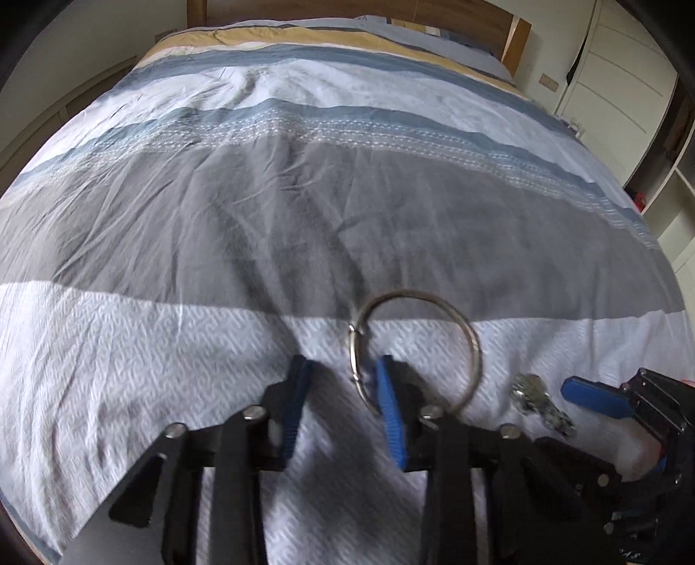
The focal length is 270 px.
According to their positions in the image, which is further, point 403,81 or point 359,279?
point 403,81

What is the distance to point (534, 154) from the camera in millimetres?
286

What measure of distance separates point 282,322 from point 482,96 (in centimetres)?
68.5

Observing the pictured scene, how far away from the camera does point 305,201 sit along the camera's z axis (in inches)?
6.07

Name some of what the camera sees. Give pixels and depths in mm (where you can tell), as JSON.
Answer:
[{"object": "bedspread", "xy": [130, 347], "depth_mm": 95}, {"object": "silver bangle", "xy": [471, 343]}]

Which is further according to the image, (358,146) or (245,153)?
(358,146)

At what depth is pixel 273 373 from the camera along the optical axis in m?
0.103

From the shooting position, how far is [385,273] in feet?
0.448

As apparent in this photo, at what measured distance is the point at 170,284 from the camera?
116 millimetres

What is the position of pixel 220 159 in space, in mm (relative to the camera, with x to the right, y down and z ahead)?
(-96, -103, 173)

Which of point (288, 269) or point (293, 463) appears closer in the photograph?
point (293, 463)

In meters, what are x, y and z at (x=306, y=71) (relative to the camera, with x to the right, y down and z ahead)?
(-0.067, -0.393, 0.349)

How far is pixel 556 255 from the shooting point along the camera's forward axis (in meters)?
0.171

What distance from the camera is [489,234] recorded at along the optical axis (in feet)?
0.548

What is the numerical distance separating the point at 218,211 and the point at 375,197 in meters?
0.100

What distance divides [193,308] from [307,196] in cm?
9.4

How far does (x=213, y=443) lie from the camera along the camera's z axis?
6.6 cm

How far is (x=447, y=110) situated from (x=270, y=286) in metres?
0.380
